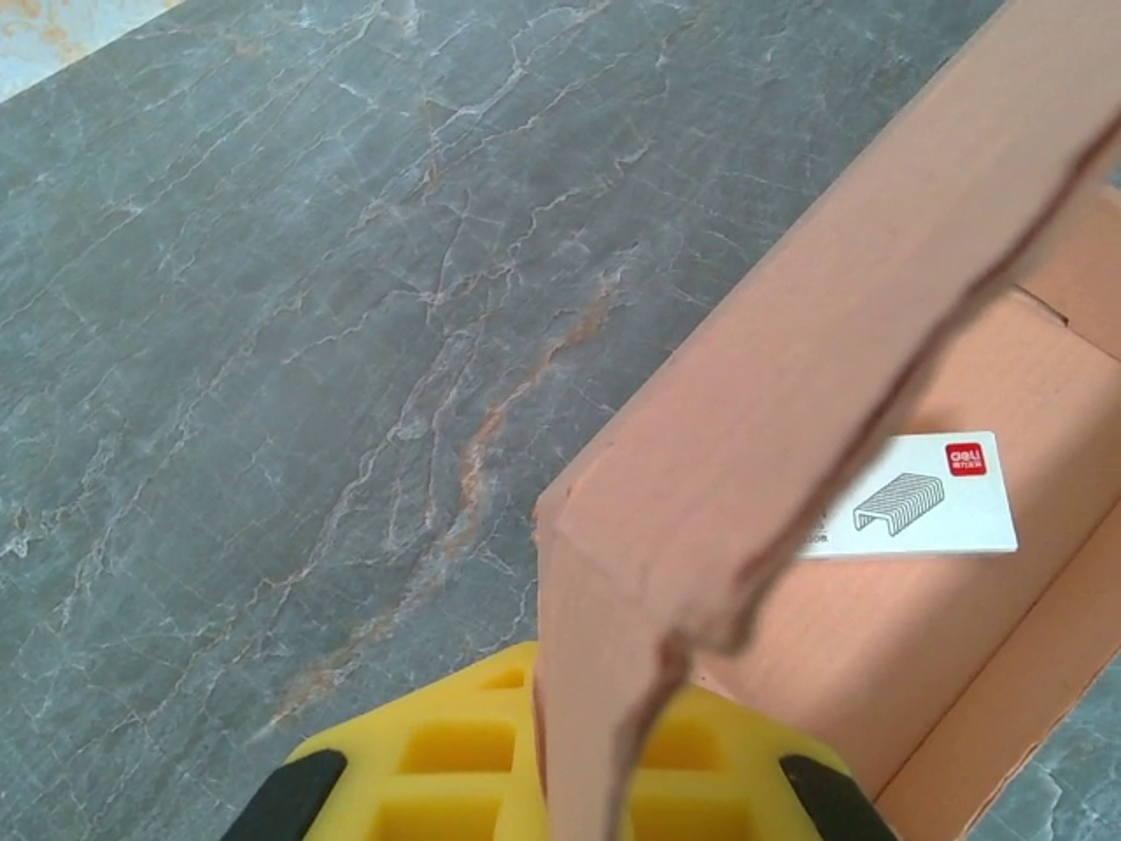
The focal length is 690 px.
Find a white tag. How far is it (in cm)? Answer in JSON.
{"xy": [932, 498], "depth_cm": 17.2}
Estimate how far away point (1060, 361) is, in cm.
19.0
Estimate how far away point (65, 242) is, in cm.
28.1
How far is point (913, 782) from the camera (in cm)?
16.1
